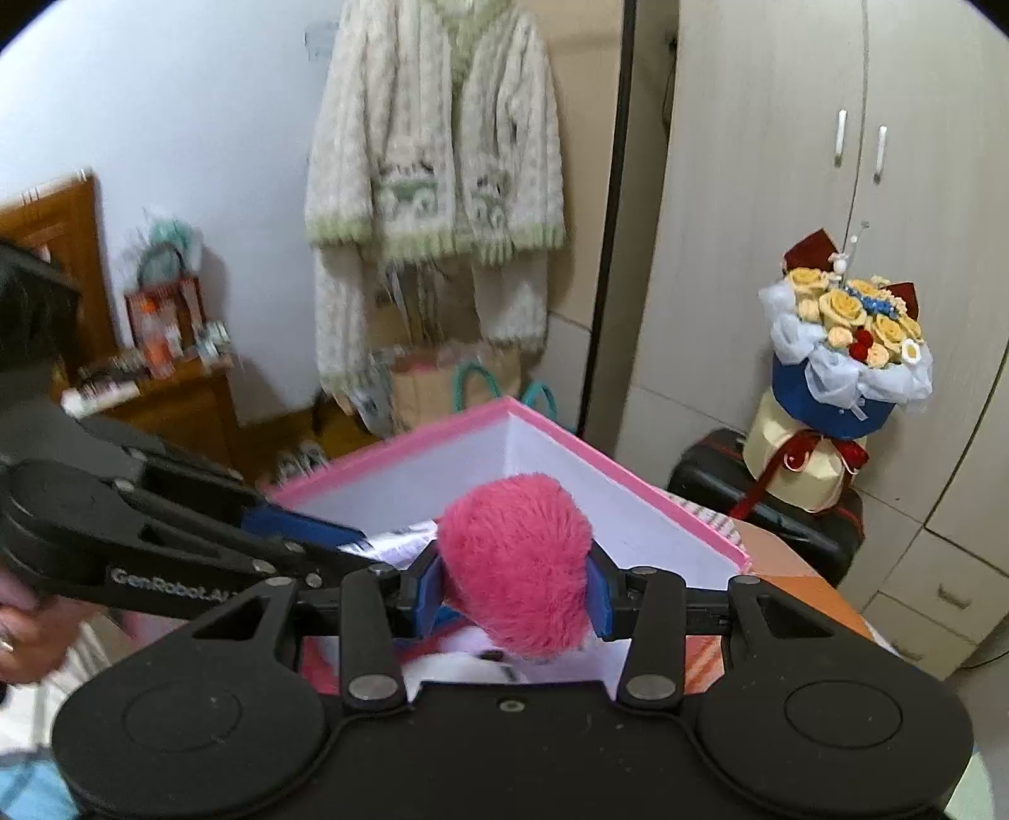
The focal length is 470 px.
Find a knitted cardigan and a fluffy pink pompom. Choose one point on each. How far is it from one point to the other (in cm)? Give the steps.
Knitted cardigan: pixel (436, 152), depth ~ 75.3 cm
Fluffy pink pompom: pixel (516, 539), depth ~ 11.7 cm
Difference across the image ~ 59.2 cm
Depth difference = 75.3 - 11.7 = 63.6 cm
Distance = sqrt(difference across the image**2 + depth difference**2) = sqrt(59.2**2 + 63.6**2) = 86.9 cm
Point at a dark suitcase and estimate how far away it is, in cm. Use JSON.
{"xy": [712, 477], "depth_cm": 70.9}
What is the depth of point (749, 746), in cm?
4.2
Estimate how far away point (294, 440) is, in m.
1.525
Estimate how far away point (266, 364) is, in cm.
138.5
